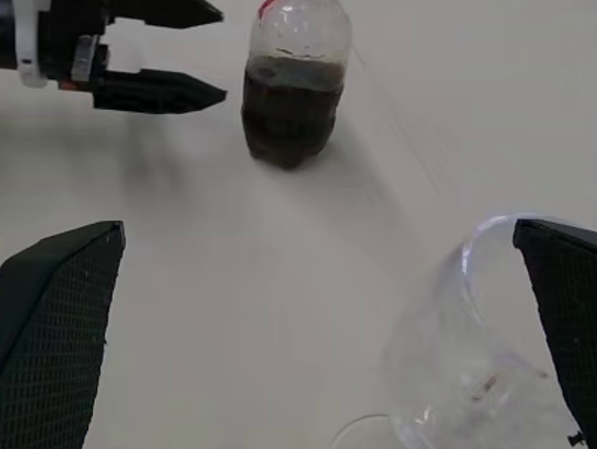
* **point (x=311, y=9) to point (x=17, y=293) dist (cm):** 31
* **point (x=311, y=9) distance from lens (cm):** 35
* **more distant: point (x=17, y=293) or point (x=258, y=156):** point (x=258, y=156)
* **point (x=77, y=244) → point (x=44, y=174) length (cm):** 34
